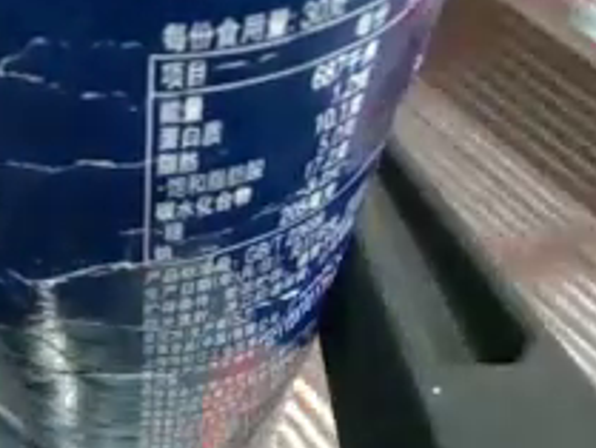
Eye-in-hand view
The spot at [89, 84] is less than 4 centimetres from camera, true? nope
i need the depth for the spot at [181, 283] 7.9 centimetres
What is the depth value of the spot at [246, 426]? 11.0 centimetres
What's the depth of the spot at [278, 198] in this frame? 7.5 centimetres
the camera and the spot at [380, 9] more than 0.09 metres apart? nope
